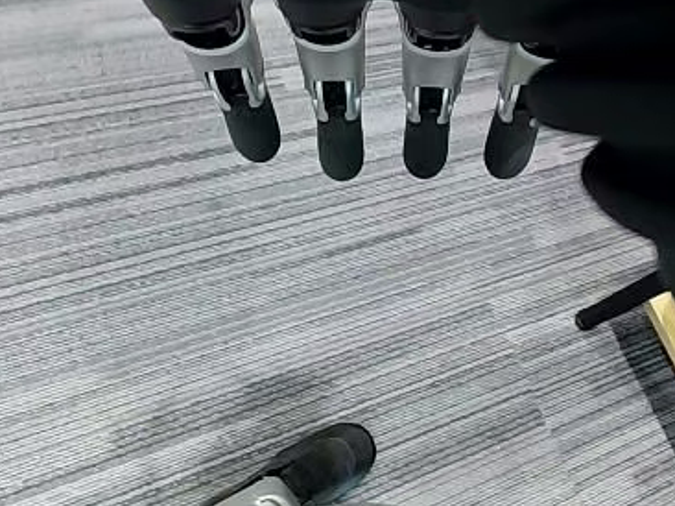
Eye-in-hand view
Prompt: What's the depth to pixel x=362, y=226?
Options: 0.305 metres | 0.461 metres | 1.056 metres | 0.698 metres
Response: 0.698 metres

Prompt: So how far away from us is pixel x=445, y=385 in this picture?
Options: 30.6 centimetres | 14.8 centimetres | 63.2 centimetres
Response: 63.2 centimetres

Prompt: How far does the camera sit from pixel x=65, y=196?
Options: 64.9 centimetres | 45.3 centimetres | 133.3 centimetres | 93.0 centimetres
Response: 64.9 centimetres

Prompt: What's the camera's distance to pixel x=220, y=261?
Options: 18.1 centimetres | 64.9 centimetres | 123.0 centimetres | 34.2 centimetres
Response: 64.9 centimetres

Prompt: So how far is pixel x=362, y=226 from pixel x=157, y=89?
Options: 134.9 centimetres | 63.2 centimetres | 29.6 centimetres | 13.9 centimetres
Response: 29.6 centimetres

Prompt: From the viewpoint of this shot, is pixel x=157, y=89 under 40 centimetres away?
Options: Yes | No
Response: No

